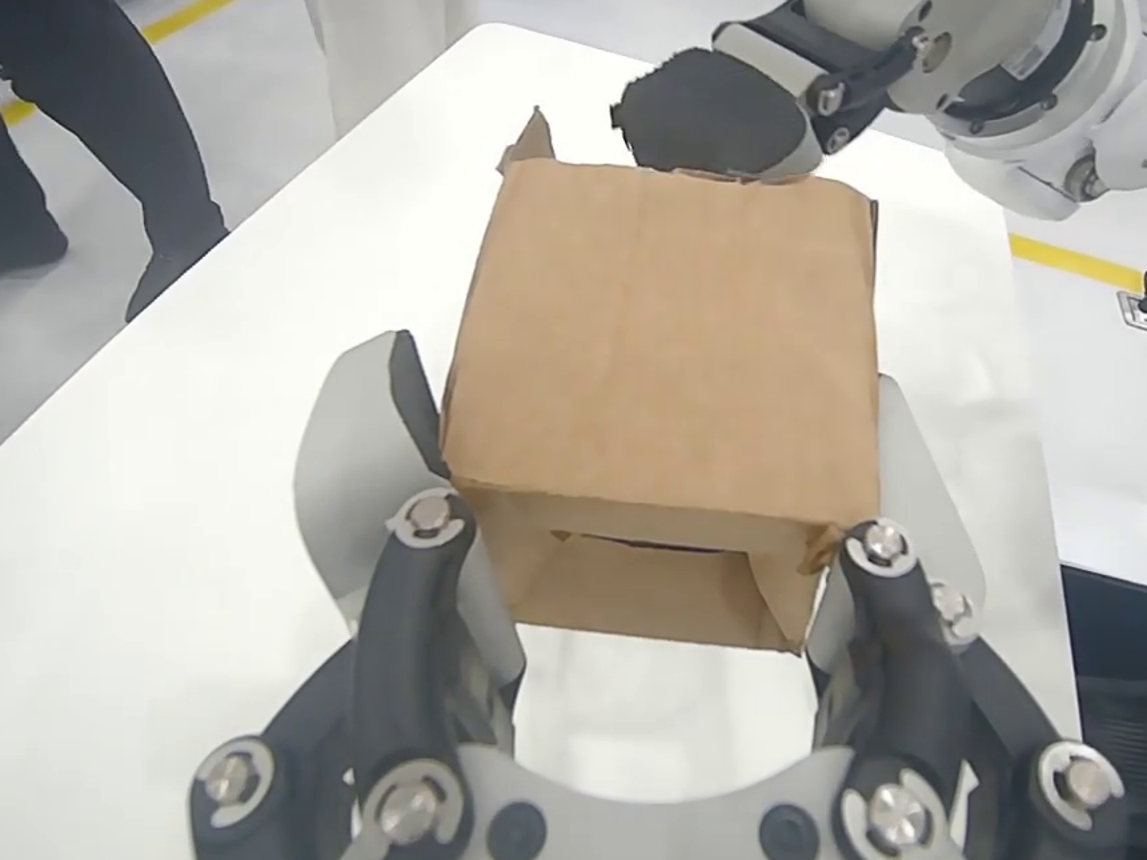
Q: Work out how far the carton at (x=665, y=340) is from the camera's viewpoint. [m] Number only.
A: 0.111
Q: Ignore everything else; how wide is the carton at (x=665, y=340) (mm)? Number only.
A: 72
